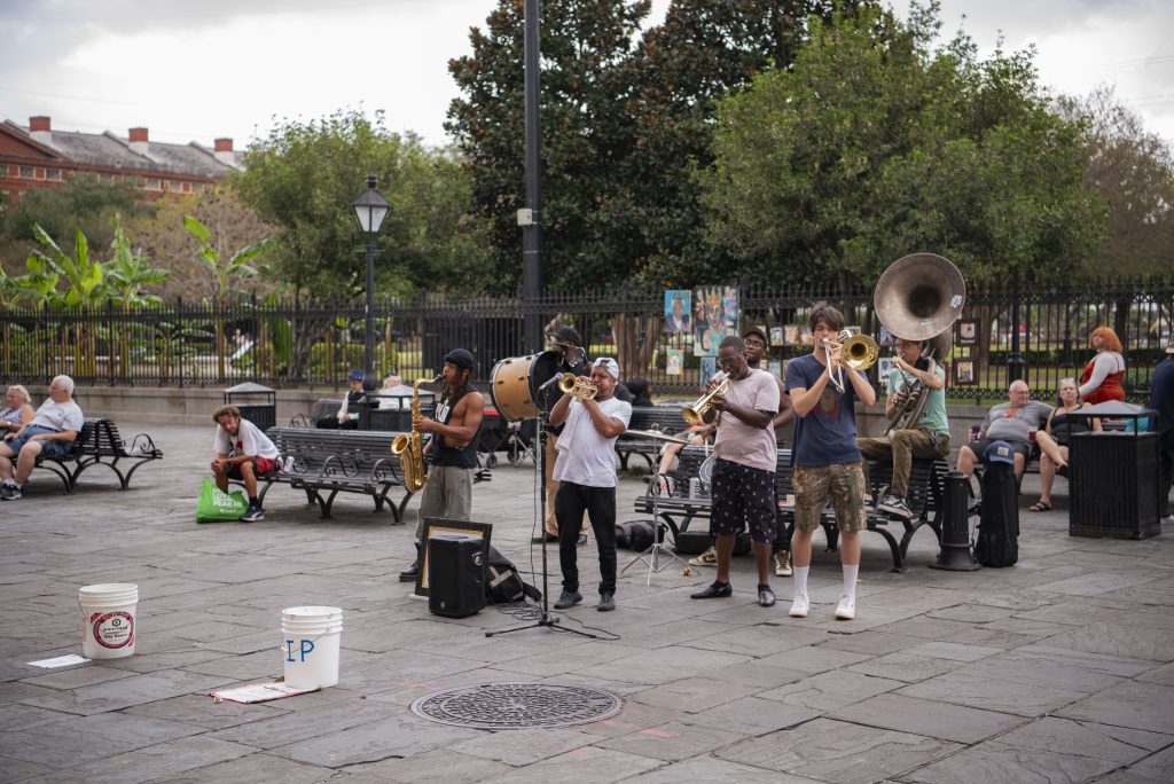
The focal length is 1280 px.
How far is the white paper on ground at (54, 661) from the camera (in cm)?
710.9
